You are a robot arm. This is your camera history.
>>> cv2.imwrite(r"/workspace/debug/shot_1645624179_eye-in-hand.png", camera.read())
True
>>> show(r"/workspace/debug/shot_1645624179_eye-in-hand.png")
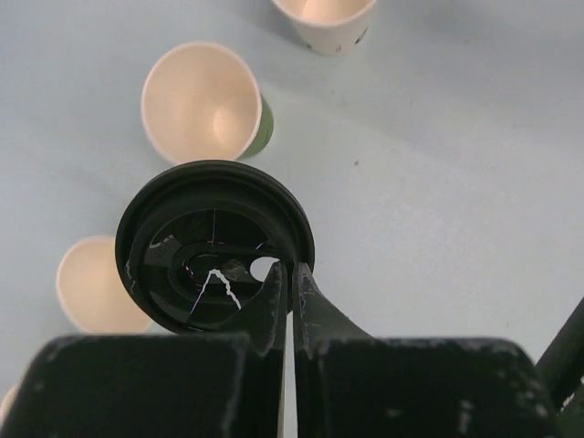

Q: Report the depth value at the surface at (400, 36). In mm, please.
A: 321 mm
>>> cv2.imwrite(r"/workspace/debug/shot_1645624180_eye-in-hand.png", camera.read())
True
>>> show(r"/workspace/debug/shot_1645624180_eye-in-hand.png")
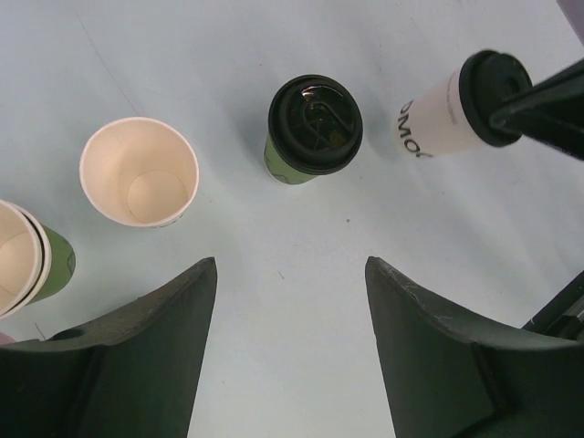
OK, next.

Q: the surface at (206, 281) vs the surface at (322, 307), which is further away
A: the surface at (322, 307)
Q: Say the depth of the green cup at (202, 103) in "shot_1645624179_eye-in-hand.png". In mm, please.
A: 306 mm
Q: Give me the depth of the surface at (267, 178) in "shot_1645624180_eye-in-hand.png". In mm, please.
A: 417 mm
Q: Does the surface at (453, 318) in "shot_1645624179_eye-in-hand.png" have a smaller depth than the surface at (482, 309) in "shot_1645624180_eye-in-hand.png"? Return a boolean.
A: true
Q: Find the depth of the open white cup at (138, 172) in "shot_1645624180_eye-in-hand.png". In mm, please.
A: 365 mm
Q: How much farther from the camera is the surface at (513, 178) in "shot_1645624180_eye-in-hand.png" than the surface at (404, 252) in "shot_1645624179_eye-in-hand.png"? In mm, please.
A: 160 mm
